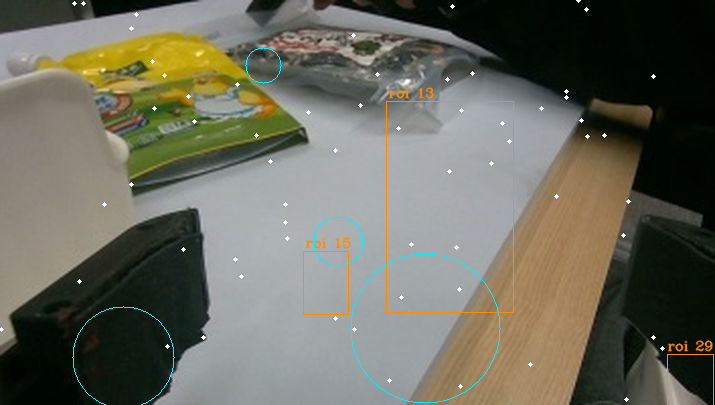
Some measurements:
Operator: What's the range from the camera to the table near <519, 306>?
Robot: The table near <519, 306> lies at roughly 21.4 cm from the camera.
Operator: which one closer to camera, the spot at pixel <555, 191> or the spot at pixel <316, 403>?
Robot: Of the two, the spot at pixel <555, 191> and the spot at pixel <316, 403>, the one nearest the camera is the spot at pixel <316, 403>.
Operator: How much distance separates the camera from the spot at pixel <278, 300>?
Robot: The camera sees the spot at pixel <278, 300> at a depth of 18.4 cm.
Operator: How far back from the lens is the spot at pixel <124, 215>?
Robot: In this image, the depth of the spot at pixel <124, 215> is roughly 17.6 cm.
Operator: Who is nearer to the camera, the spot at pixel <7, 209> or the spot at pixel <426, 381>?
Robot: Checking the spot at pixel <7, 209> against the spot at pixel <426, 381>, the one with less depth is the spot at pixel <7, 209>.
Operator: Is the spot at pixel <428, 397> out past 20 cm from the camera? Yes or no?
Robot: No
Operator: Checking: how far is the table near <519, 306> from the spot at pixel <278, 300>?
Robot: The table near <519, 306> and the spot at pixel <278, 300> are 11.8 cm apart.
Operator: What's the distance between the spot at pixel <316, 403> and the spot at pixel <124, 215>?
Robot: The actual distance between the spot at pixel <316, 403> and the spot at pixel <124, 215> is close to 10.4 cm.
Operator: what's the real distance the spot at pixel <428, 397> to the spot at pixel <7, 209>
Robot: The segment joining the spot at pixel <428, 397> and the spot at pixel <7, 209> has a length of 15.7 cm.
